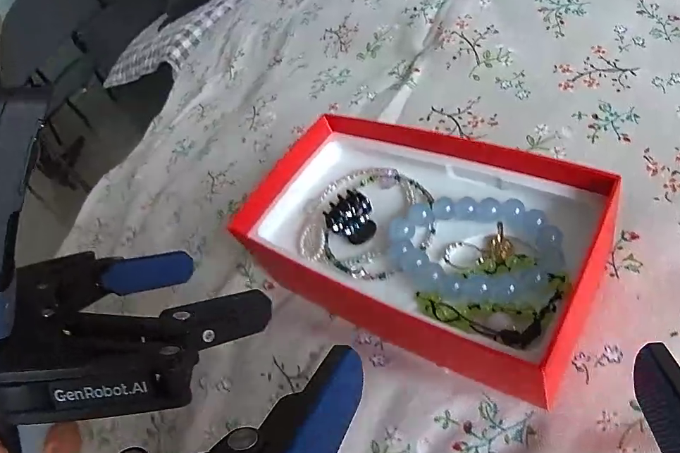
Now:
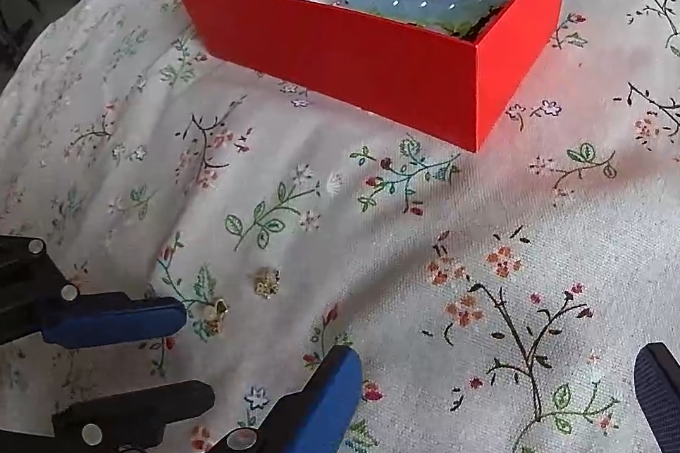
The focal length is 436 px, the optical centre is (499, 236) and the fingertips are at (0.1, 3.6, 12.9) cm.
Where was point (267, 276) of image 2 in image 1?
out of view
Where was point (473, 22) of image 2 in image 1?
[535, 307]
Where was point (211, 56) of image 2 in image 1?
[278, 285]
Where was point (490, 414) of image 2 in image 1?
out of view
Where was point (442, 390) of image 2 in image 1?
out of view
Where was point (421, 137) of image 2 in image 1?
[496, 396]
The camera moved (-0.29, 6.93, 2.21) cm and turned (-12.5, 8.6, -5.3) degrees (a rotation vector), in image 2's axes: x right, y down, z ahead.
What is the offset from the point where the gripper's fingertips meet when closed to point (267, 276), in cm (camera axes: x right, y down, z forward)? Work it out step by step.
Match in image 1: out of view, so can't triangulate
Depth by eye ≈ 14.7 cm
Right of the camera ≈ -8.7 cm
Down from the camera ≈ 1.5 cm
From the fingertips = (right, down, depth) − fingertips = (-8.7, 1.5, 14.7) − (0.1, 3.6, 12.9) = (-8.8, -2.1, 1.8) cm
Between the fingers? no
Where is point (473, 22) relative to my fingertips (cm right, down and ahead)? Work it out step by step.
Match in image 1: (535, 307)
Lens distortion: too large to triangulate
Depth by eye ≈ 14.6 cm
Right of the camera ≈ -1.0 cm
Down from the camera ≈ -7.9 cm
From the fingertips = (right, down, depth) − fingertips = (-1.0, -7.9, 14.6) − (0.1, 3.6, 12.9) = (-1.1, -11.5, 1.7) cm
Between the fingers? no
